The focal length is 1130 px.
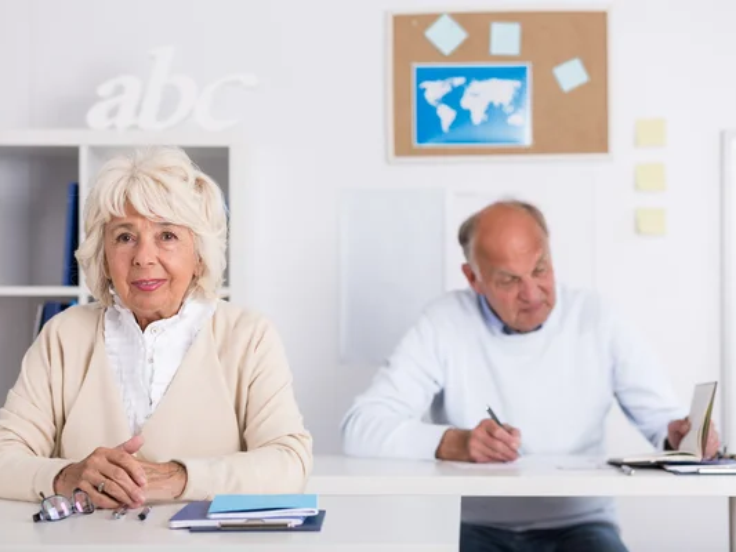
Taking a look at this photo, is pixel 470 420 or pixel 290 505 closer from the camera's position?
pixel 290 505

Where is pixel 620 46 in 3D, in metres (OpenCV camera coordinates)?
(0.81, -0.74, 3.62)

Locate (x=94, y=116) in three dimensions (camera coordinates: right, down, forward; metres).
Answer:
(-0.83, -0.49, 3.43)

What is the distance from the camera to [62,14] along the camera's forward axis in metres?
3.72

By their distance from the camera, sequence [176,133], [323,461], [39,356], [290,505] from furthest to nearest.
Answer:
[176,133] > [323,461] > [39,356] > [290,505]

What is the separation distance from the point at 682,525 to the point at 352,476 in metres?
1.67

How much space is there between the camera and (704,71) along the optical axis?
3.62 metres

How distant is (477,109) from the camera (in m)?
3.64

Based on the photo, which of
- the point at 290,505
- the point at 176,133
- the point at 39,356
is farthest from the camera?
the point at 176,133

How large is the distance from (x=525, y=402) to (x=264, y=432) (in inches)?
43.4

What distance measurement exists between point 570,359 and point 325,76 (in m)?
1.33

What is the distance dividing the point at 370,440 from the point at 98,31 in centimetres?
180

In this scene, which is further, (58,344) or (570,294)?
(570,294)

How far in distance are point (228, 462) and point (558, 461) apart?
3.34 feet

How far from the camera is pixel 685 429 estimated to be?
264 centimetres

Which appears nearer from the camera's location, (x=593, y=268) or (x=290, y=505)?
(x=290, y=505)

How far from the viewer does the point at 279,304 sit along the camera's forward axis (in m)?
3.66

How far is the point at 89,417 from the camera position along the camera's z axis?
6.47ft

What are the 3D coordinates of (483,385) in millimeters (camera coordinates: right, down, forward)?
(299, 283, 2912)

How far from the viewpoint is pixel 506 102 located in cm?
362

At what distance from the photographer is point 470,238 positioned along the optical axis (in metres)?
3.05

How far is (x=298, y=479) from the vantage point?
6.30ft

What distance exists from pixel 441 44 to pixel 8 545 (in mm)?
2524
